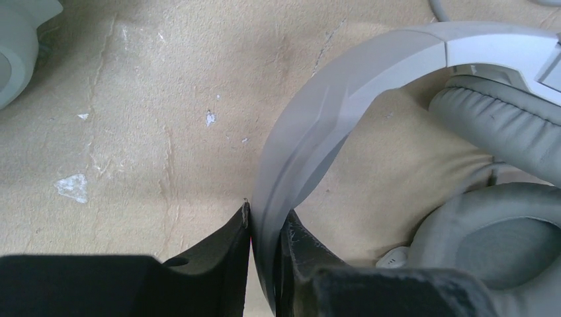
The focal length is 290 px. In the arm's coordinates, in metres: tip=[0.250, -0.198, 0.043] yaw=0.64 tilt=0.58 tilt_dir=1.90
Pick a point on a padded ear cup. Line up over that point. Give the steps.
Padded ear cup: pixel (491, 102)
Spot straight below the gripper: (262, 187)
Offset right in the picture ~ 0.097 m
Offset up in the picture ~ 0.056 m
Picture right, in the arm's axes = (cos(yaw), sin(yaw)) = (cos(0.64), sin(0.64)) = (0.802, 0.597)
Picture up, in the arm's axes = (-sin(yaw), cos(yaw)) = (-0.597, 0.802)
Move = offset right * picture right + offset up * picture up = 0.097 * (0.802, 0.597) + 0.056 * (-0.597, 0.802) = (0.044, 0.103) m
Goal = tip + move = (0.250, -0.198) + (0.044, 0.103) = (0.294, -0.095) m
Length of the move = sqrt(0.044**2 + 0.103**2) = 0.112 m
Lined up before moving (within 0.02 m)? 0.112 >= 0.02, so no
